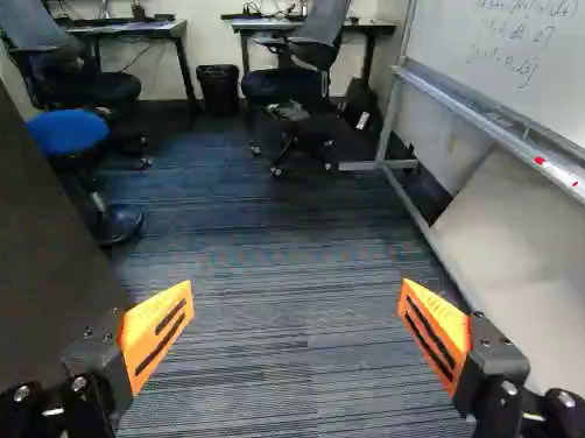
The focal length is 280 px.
Camera distance of the spot at pixel (50, 152)? Roughly is fine.
Answer: 100 cm
Please determine whether the spot at pixel (225, 127) is closer to the camera than the spot at pixel (422, 402). Yes or no?
Answer: no
Distance of the spot at pixel (309, 289) from the lens? Roughly is fine.
Answer: 118 cm
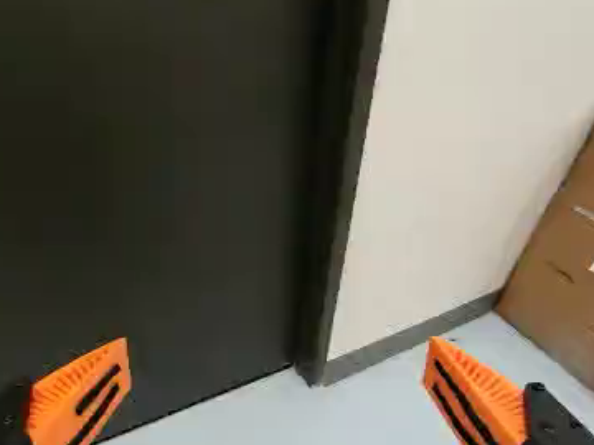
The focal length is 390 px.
Camera distance of the spot at pixel (538, 15)? Roughly is fine.
Answer: 75 cm
Please determine whether the spot at pixel (91, 312) is closer to the camera than the spot at pixel (132, 63). Yes or no?
Answer: no
Distance of the spot at pixel (108, 23) from the lens? Roughly is fine.
Answer: 51 cm
